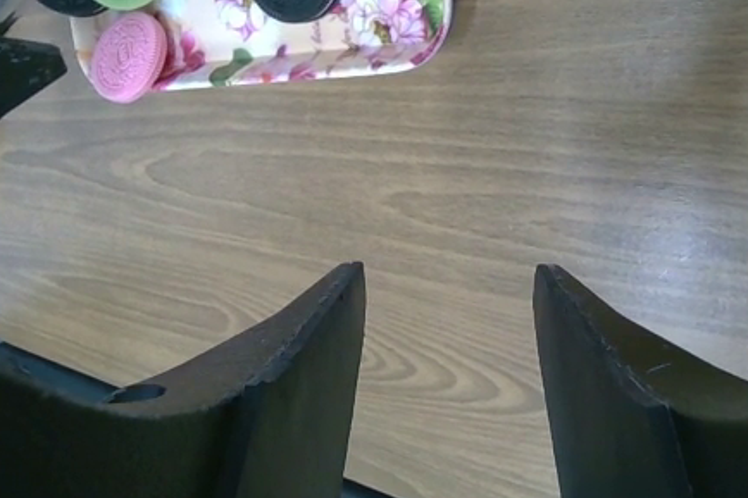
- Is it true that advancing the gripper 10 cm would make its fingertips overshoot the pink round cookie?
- no
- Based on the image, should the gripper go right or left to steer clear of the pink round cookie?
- right
